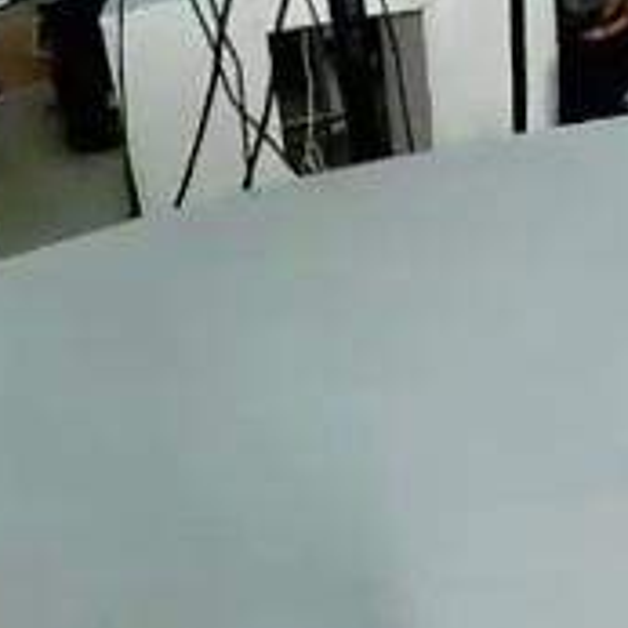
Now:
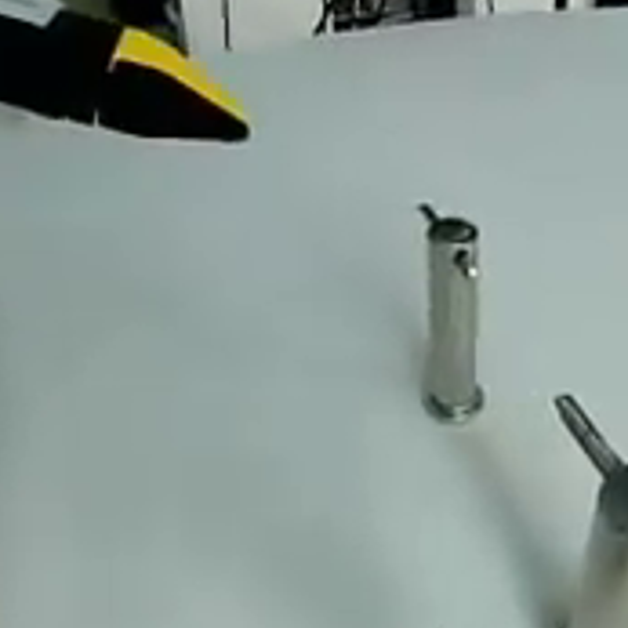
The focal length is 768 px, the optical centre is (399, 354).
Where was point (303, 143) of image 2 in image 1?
[105, 408]
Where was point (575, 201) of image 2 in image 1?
[459, 514]
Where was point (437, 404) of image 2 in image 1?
out of view
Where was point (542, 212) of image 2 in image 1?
[405, 544]
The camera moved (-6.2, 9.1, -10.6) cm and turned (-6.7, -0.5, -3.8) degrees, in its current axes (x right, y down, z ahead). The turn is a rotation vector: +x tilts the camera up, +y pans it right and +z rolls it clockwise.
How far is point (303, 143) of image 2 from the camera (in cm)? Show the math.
Match in image 1: (105, 408)
Lens distortion: too large to triangulate
Estimated depth ≈ 39.0 cm
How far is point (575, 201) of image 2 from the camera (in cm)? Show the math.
Match in image 1: (459, 514)
Lens distortion: small
With the camera's turn undone = (459, 514) rotated by (6.7, 0.5, 3.8) degrees = (457, 426)
Disparity in y = 426 - 201 = 225 px
Pixels from centre = 426 - 354 = 72 px
Depth = (focal length · move down - pixels from centre · move ahead) / disparity = (768 · 9.1 - 72 · (-10.6)) / 225 = (6988.8 - (-763.2)) / 225 = 7752 / 225 = 34.5 cm
